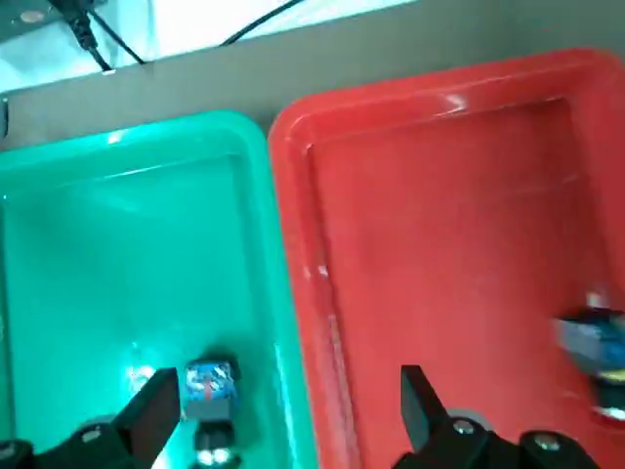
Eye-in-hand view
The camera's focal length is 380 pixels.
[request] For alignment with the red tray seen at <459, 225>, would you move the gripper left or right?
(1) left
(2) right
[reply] (2) right
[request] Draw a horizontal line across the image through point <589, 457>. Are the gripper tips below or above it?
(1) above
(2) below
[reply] (1) above
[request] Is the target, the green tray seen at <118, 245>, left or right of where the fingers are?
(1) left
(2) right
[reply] (1) left
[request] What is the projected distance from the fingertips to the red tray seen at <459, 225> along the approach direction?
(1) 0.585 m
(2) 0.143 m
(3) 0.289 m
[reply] (2) 0.143 m
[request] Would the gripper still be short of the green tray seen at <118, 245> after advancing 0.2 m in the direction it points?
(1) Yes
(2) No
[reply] (2) No
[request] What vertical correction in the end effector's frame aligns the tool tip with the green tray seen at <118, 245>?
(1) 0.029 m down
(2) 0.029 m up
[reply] (2) 0.029 m up
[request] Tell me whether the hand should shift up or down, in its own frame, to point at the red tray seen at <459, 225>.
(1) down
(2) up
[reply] (2) up
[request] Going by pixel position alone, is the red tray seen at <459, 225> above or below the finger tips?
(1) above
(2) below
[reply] (1) above
